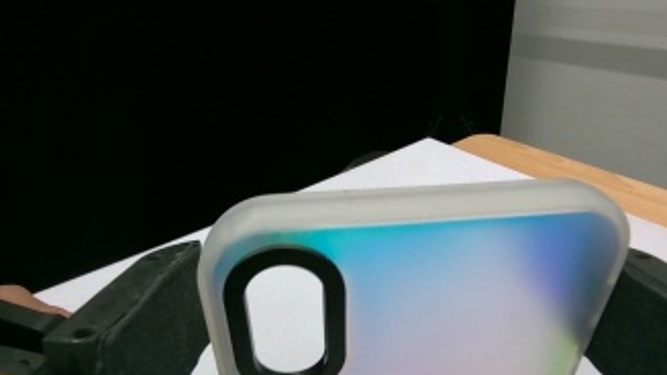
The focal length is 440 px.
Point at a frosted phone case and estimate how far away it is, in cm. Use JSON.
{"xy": [466, 270], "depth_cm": 7.3}
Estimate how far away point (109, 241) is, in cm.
93.3
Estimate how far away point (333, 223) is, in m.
0.067
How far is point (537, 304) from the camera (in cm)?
7.8
